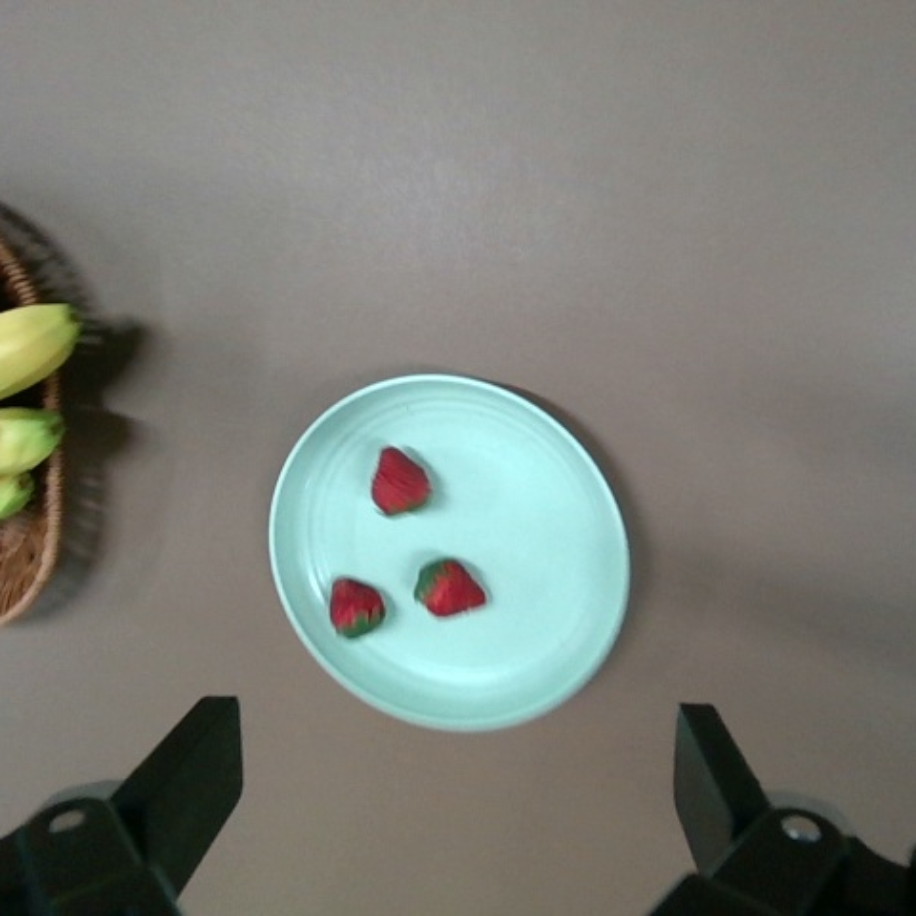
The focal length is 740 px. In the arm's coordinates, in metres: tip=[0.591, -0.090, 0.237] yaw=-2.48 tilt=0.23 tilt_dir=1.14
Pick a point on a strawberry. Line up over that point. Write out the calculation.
Strawberry: at (447, 590)
Where the gripper would land: (575, 499)
Offset right in the picture ≈ -0.067 m
Offset up in the picture ≈ -0.049 m
Picture right, in the arm's axes = (cos(yaw), sin(yaw)) = (cos(-2.48), sin(-2.48)) = (-0.789, -0.614)
Picture up, in the arm's axes = (-sin(yaw), cos(yaw)) = (0.614, -0.789)
Move = offset right * picture right + offset up * picture up = -0.067 * (-0.789, -0.614) + (-0.049) * (0.614, -0.789) = (0.023, 0.080) m
New position = tip + move = (0.591, -0.090) + (0.023, 0.080) = (0.614, -0.010) m
Length of the move = sqrt(0.023^2 + 0.080^2) = 0.083 m
Lined up to begin with (within 0.02 m)? 0.083 >= 0.02, so no
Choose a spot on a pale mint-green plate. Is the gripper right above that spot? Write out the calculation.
Pale mint-green plate: at (523, 510)
Where the gripper would land: (575, 499)
Offset right in the picture ≈ -0.028 m
Offset up in the picture ≈ -0.008 m
Picture right, in the arm's axes = (cos(yaw), sin(yaw)) = (cos(-2.48), sin(-2.48)) = (-0.789, -0.614)
Picture up, in the arm's axes = (-sin(yaw), cos(yaw)) = (0.614, -0.789)
Move = offset right * picture right + offset up * picture up = -0.028 * (-0.789, -0.614) + (-0.008) * (0.614, -0.789) = (0.017, 0.024) m
New position = tip + move = (0.591, -0.090) + (0.017, 0.024) = (0.608, -0.066) m
Length of the move = sqrt(0.017^2 + 0.024^2) = 0.029 m
Lined up (within 0.02 m)? 0.029 >= 0.02, so no
